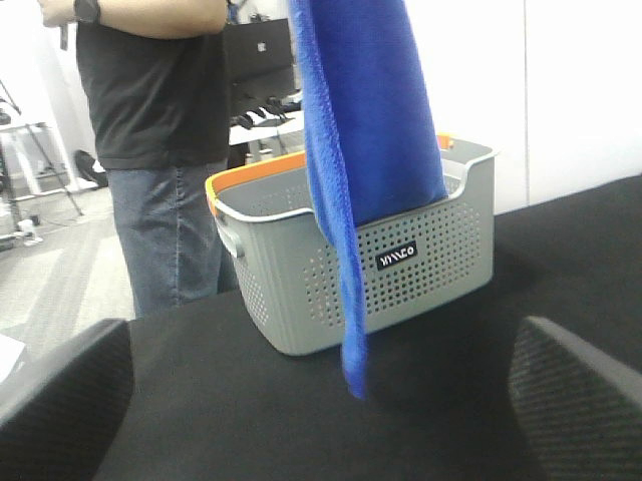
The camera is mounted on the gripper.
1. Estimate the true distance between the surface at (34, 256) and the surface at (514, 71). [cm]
about 316.3 cm
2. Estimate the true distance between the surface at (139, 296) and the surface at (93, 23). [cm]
about 55.3 cm
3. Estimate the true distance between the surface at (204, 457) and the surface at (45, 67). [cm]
about 441.6 cm
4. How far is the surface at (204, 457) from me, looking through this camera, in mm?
about 473 mm
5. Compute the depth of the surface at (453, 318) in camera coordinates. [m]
about 0.597 m
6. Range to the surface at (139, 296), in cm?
about 110.1 cm
